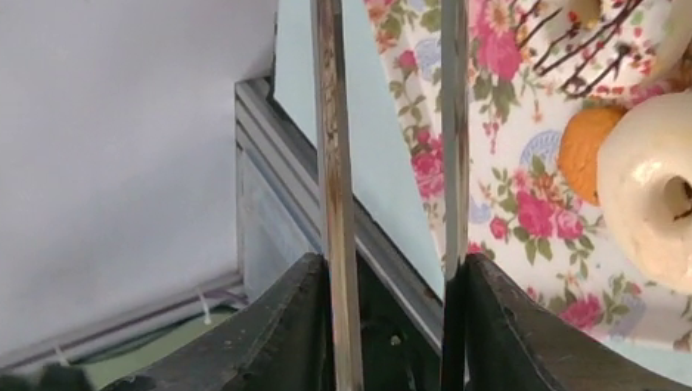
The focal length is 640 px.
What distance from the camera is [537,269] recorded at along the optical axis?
313 millimetres

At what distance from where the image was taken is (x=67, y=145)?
0.584 metres

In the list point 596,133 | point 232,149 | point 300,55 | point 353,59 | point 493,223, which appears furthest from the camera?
point 232,149

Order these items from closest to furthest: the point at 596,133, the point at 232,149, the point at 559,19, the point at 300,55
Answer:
the point at 559,19
the point at 596,133
the point at 300,55
the point at 232,149

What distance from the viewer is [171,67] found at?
1.920 ft

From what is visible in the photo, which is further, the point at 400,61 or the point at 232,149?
the point at 232,149

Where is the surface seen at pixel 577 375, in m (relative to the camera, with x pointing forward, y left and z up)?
(0.076, -0.028, -0.022)

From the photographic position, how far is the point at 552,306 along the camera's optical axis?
31.1 centimetres

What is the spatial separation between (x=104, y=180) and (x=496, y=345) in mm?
594

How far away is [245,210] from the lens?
716mm

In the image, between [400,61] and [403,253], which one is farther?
[403,253]

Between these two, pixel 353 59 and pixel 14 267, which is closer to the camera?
pixel 353 59

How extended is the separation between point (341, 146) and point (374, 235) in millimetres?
322

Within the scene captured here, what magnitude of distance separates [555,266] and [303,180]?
0.289 metres

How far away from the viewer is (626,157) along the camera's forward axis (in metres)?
0.210

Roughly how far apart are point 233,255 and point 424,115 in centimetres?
49.2

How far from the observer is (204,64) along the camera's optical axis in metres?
0.599

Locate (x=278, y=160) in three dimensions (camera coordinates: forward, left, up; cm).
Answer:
(59.1, 6.1, 3.3)

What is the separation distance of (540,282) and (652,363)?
6.6 centimetres

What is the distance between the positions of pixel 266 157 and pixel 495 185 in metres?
0.331

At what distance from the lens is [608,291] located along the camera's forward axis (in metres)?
0.276

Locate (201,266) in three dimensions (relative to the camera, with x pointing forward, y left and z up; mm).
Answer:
(782, 172, -85)

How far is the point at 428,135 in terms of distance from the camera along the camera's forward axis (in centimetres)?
36.0
